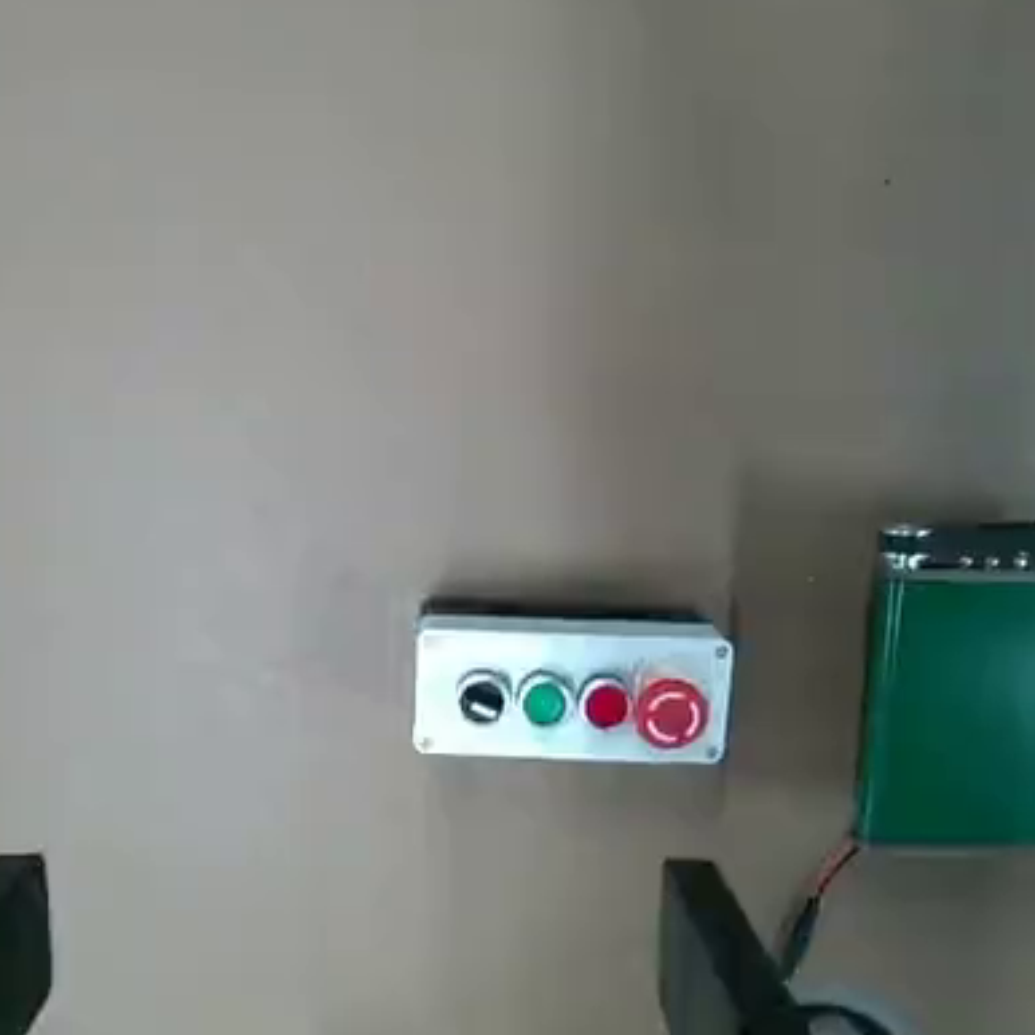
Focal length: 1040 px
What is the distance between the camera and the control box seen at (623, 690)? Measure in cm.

55.7 centimeters

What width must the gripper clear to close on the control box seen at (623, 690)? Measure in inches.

3.0 inches

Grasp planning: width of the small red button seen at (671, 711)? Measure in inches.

1.4 inches

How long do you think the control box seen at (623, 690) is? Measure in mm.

168 millimeters

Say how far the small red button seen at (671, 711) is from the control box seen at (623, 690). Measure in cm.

2.7 centimeters

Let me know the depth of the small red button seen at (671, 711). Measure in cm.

54.8 centimeters

